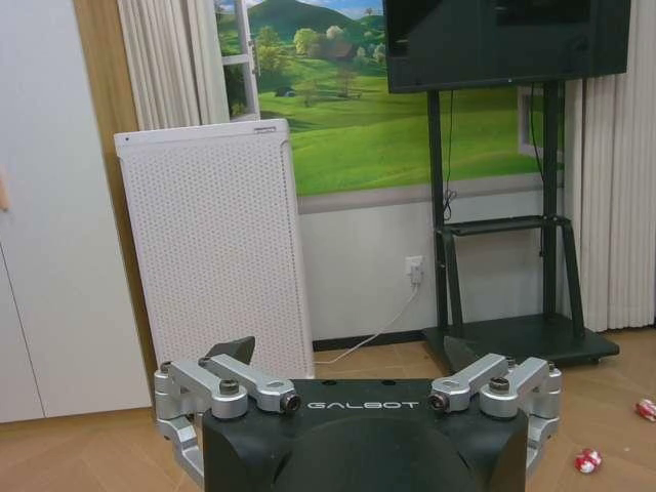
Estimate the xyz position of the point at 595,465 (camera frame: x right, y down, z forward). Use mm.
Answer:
(749, 606, 1132)

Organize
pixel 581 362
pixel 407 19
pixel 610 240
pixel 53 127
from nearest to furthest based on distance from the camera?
pixel 53 127
pixel 407 19
pixel 581 362
pixel 610 240

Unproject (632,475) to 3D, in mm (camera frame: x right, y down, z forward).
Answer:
(841, 621, 1115)

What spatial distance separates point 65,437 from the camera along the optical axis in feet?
4.946

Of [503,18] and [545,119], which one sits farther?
[545,119]

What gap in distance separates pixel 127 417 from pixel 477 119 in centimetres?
194.3

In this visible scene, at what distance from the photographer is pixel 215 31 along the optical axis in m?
1.636

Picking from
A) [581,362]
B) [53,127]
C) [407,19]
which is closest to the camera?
[53,127]

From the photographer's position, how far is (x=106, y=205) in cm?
136.0

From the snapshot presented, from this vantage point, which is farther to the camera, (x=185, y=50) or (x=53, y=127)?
(x=185, y=50)

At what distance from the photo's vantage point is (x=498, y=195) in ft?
6.278

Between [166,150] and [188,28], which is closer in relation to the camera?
[166,150]

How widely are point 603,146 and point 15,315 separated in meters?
2.424

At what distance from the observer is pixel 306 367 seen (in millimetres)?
1474

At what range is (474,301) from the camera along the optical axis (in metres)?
2.015

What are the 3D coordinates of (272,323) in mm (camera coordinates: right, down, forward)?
(-204, 256, 1439)

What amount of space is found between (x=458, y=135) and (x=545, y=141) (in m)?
0.372

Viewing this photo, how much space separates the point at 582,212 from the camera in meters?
1.806

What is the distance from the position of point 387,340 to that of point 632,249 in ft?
3.942

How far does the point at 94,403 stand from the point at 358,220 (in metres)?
1.307

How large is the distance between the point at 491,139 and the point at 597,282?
32.35 inches

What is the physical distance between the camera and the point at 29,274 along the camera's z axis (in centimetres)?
139.4

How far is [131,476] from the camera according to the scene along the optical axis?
1.272 meters
